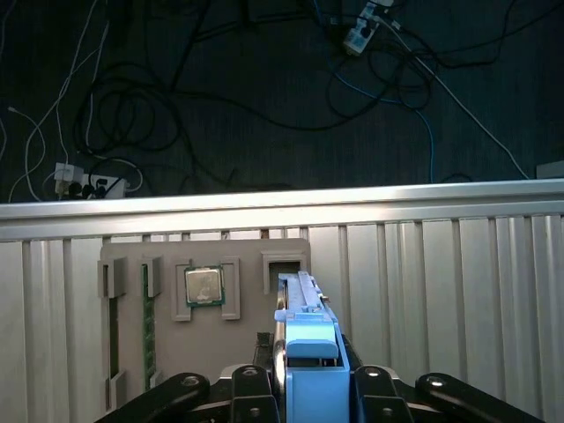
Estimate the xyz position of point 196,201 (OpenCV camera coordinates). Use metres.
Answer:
(-0.086, -0.015, 0.354)

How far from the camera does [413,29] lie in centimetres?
125.8

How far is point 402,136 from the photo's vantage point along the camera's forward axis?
4.096 feet

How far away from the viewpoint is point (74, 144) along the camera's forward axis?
1.20m

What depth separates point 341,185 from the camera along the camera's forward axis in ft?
4.05

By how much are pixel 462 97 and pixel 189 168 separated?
3.319 ft

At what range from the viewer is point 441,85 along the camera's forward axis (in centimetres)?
125.6

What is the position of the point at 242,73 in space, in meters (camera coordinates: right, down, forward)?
(-0.139, -0.502, 1.226)

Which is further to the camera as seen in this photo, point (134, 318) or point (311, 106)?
point (311, 106)

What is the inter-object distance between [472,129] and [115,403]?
1.35 m

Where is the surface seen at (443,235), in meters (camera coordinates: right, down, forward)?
(0.169, 0.021, 0.363)

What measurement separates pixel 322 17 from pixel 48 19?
97.5cm

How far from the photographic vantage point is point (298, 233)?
35.7 centimetres

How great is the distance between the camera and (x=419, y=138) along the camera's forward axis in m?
1.25

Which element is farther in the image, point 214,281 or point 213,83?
point 213,83

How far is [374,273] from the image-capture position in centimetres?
35.9

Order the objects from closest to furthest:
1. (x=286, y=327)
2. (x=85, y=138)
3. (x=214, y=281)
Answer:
(x=286, y=327)
(x=214, y=281)
(x=85, y=138)

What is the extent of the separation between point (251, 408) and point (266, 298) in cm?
25.5

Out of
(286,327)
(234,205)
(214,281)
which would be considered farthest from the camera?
(234,205)

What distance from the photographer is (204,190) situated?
1.21 meters

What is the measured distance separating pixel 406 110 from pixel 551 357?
1.05 meters

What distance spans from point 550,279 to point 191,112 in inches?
44.36
